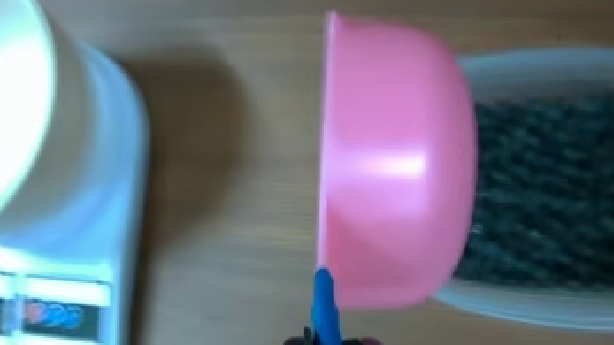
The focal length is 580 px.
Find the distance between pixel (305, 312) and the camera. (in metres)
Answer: about 0.347 metres
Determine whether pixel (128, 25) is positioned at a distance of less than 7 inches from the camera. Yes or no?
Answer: no
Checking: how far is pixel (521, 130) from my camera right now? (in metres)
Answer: about 0.272 metres
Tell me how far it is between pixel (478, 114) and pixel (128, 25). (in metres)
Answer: about 0.267 metres
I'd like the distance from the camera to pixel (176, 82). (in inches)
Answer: about 15.7 inches
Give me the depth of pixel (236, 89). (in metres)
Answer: about 0.385 metres
